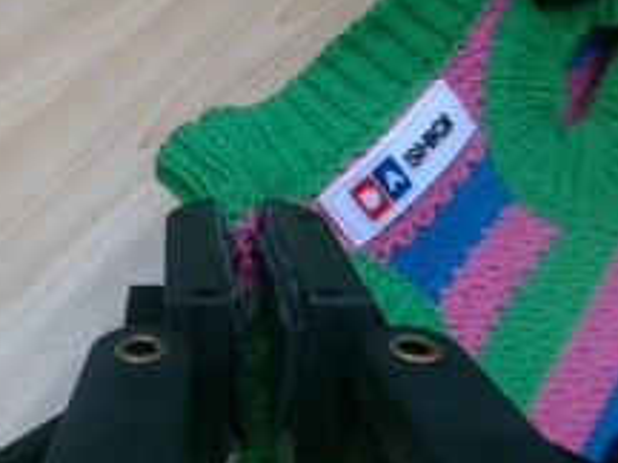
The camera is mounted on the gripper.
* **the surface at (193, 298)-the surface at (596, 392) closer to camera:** the surface at (193, 298)
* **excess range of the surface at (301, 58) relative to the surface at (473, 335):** 8.9 cm
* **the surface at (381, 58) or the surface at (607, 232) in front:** the surface at (381, 58)
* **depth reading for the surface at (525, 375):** 13.5 cm
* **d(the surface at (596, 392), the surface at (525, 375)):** 1.5 cm
